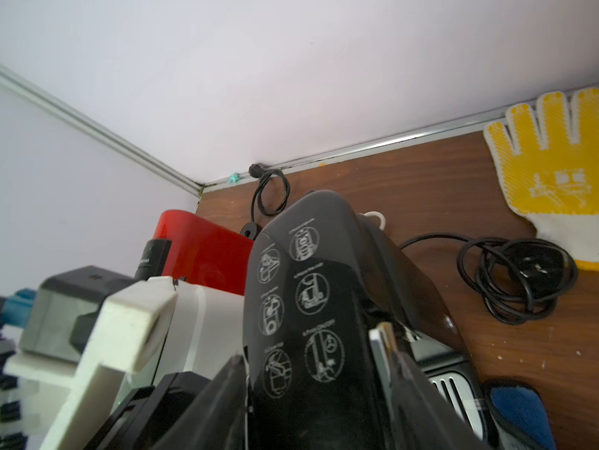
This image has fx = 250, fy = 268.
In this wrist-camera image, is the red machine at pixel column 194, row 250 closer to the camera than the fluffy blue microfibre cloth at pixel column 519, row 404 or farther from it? Farther.
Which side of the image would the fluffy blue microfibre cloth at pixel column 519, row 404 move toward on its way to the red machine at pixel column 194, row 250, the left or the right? Left.
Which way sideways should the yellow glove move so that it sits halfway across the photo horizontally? Left.
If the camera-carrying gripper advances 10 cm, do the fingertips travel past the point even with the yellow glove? No.
